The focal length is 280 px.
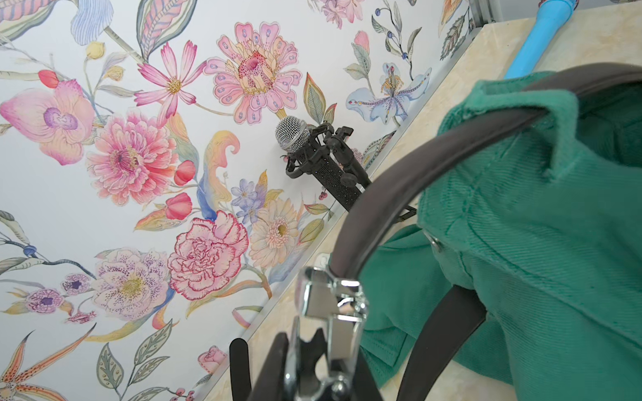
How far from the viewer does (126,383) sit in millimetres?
483

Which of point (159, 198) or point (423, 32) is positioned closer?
point (159, 198)

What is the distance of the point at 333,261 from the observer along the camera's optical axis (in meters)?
0.082

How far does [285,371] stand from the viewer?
0.073 m

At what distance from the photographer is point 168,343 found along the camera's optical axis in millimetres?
499

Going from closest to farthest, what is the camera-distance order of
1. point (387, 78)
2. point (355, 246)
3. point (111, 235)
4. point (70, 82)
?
point (355, 246)
point (70, 82)
point (111, 235)
point (387, 78)

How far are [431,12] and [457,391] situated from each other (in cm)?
62.9

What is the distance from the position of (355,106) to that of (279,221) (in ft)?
0.852

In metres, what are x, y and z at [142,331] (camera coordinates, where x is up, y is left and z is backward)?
(-0.207, 0.301, -0.467)

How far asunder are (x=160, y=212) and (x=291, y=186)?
222mm

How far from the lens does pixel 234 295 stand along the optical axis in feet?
1.764

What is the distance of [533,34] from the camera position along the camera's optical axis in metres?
0.470

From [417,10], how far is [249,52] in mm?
365

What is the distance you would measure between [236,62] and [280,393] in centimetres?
43.9

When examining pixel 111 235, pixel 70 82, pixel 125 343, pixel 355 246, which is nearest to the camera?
pixel 355 246

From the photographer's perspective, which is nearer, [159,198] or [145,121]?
[145,121]

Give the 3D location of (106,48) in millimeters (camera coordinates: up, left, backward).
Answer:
(177, 267, -335)

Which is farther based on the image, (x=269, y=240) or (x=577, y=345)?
(x=269, y=240)

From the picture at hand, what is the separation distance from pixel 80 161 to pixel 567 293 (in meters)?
0.488

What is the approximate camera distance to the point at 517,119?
90 mm

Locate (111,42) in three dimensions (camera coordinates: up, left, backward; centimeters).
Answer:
(18.5, 26.2, -33.6)

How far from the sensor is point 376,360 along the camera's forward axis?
1.200 feet

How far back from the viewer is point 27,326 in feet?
1.249
